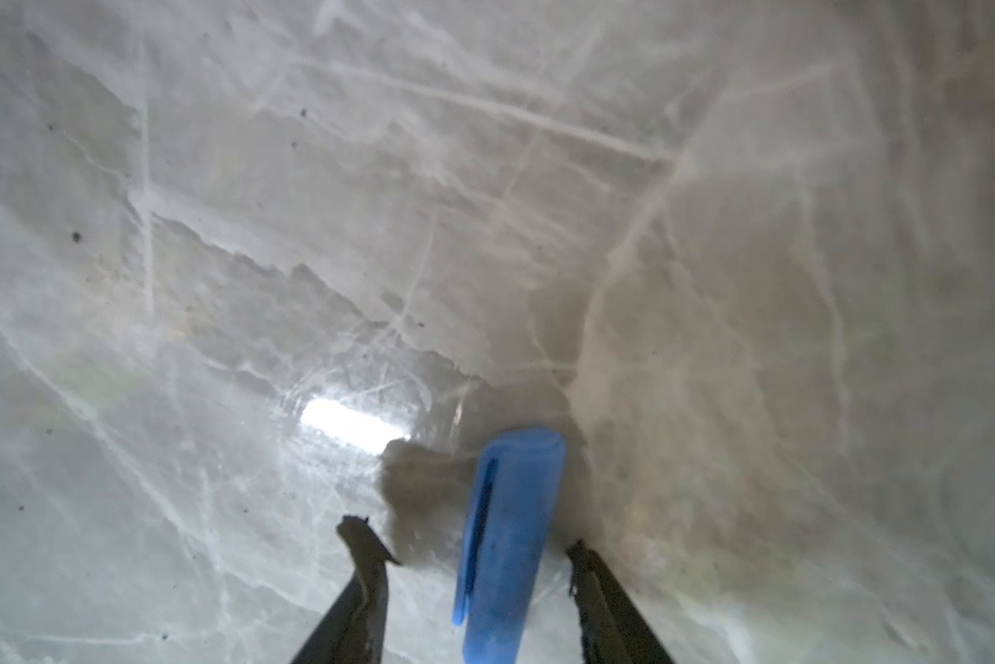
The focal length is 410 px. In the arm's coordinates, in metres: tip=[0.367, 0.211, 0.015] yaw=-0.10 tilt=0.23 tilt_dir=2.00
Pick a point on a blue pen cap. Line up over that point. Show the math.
Blue pen cap: at (522, 459)
Spot straight below the gripper: (474, 576)
Error right in the image ≈ 0.011 m
Error up in the image ≈ 0.030 m
Image right, in the arm's axes = (cos(yaw), sin(yaw)) = (cos(-0.10), sin(-0.10)) = (0.995, -0.100)
Image up, in the arm's axes = (-sin(yaw), cos(yaw)) = (0.100, 0.995)
Move = error right · image right + error up · image up = 0.011 · (0.995, -0.100) + 0.030 · (0.100, 0.995) = (0.014, 0.029) m
Goal = tip + move = (0.367, 0.211) + (0.014, 0.029) = (0.381, 0.240) m
Length of the move = √(0.014² + 0.029²) = 0.032 m
Lined up to begin with (within 0.02 m)? 0.032 ≥ 0.02, so no
